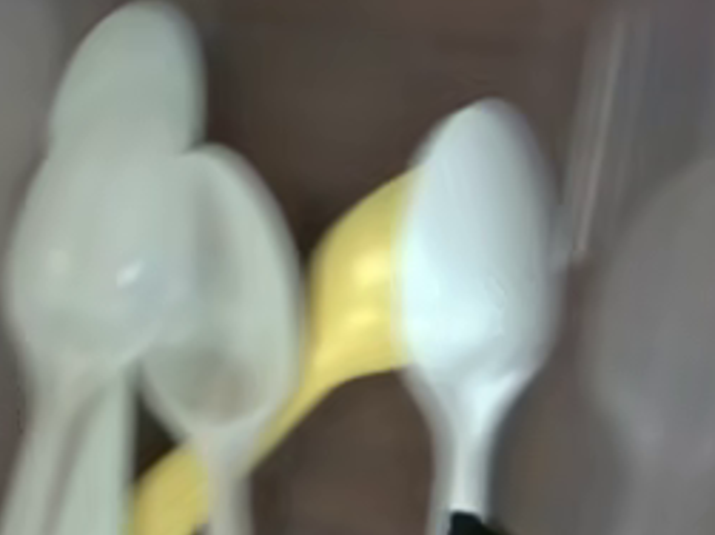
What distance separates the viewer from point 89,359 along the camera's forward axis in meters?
0.19

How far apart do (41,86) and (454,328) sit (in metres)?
0.11

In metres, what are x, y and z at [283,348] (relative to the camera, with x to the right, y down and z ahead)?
(-0.016, 0.017, 0.196)

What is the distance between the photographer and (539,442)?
0.21 metres

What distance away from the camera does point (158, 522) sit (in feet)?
0.65

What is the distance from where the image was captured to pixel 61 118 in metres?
0.19

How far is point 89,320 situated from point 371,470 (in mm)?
70

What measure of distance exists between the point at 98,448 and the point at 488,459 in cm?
8.3

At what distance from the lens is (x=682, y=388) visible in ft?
0.68

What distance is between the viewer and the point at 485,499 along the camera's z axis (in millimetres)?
207

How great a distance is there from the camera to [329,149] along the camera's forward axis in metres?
0.20

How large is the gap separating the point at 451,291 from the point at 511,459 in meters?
0.04

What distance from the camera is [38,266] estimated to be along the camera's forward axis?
0.19 metres

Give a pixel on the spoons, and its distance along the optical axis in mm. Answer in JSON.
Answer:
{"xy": [149, 274], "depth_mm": 186}

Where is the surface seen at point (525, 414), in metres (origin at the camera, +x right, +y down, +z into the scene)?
(0.034, 0.031, 0.207)
